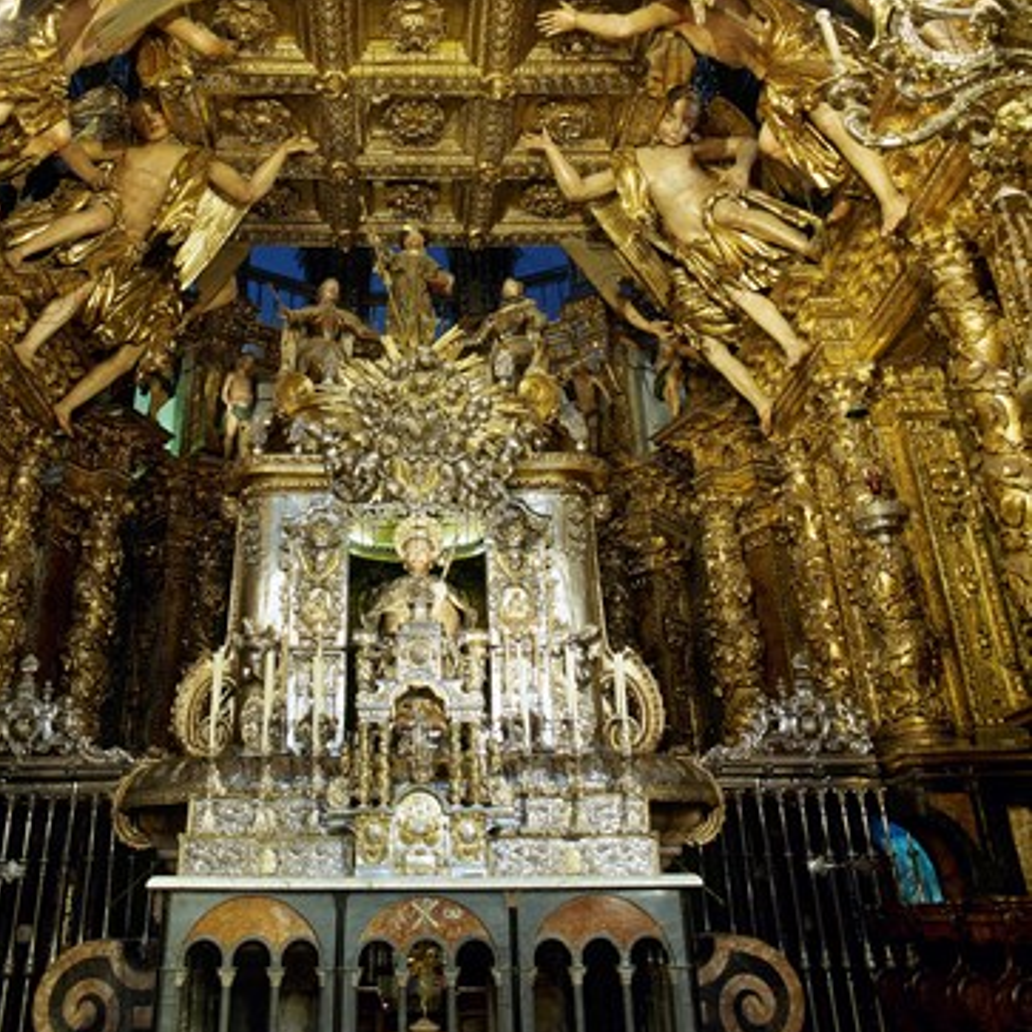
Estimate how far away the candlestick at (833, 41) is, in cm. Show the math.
Edges: (821, 8), (844, 72)
Actual span ≈ 28.5 cm
Span in pixels = √((844 - 821)² + (72 - 8)²) = 68 px
Focal length ≈ 1060 px
Distance = focal length · actual span / span in pixels = 1060 · 28.5 / 68 = 444.3 cm
